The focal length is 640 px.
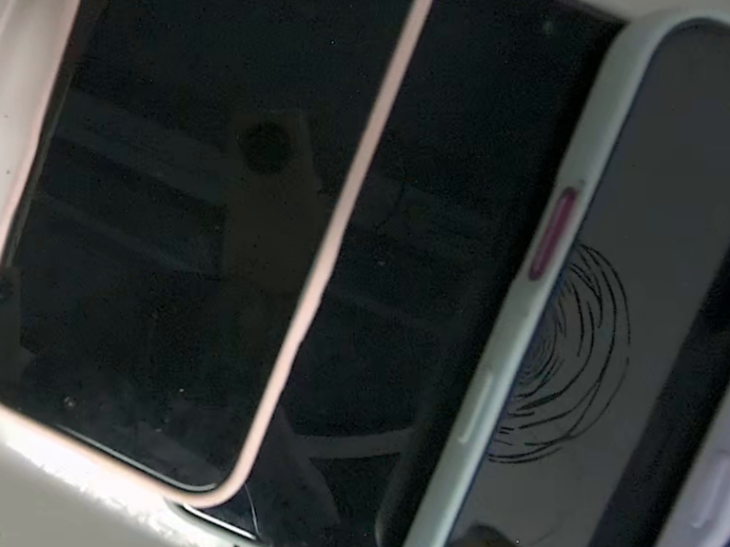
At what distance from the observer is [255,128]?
5.56 inches

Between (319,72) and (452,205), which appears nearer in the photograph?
(319,72)

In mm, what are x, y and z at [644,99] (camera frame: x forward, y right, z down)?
(166, 57, -37)

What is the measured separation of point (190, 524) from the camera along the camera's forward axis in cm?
19.4

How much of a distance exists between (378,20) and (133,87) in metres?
0.055

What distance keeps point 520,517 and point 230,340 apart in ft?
0.268

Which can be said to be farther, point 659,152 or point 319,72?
point 659,152

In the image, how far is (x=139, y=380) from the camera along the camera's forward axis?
147 mm

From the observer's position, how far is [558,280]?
170 millimetres

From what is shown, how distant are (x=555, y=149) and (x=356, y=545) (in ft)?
0.347

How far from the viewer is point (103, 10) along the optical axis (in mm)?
130

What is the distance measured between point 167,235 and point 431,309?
6.9cm

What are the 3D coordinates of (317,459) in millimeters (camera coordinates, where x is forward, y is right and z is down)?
(176, -14, 44)

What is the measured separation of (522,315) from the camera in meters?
0.171

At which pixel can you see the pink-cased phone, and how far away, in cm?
(217, 123), 13.9 cm

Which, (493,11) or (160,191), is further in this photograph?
(493,11)

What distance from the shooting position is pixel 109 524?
0.186 meters

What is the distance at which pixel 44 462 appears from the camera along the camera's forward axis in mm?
175
